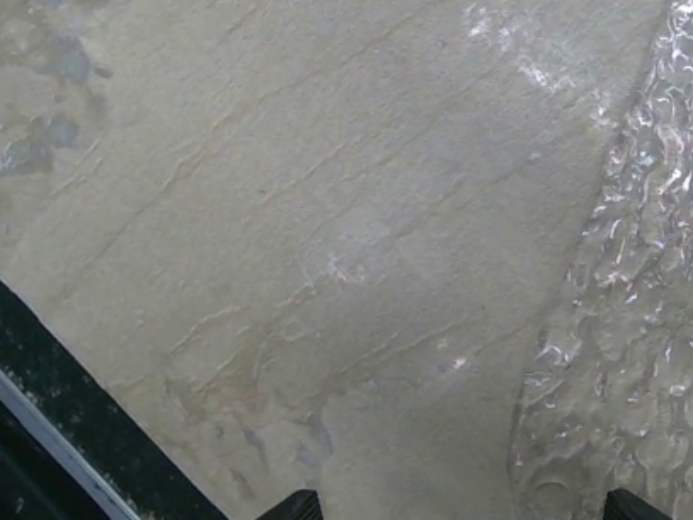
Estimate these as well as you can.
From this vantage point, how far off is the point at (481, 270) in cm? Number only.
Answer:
16.3
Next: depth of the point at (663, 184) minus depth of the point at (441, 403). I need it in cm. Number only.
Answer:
-2.4
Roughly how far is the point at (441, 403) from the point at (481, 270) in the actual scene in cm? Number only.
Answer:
3.2
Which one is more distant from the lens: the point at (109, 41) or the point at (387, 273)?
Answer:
point at (109, 41)
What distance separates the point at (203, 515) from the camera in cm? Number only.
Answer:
22.1
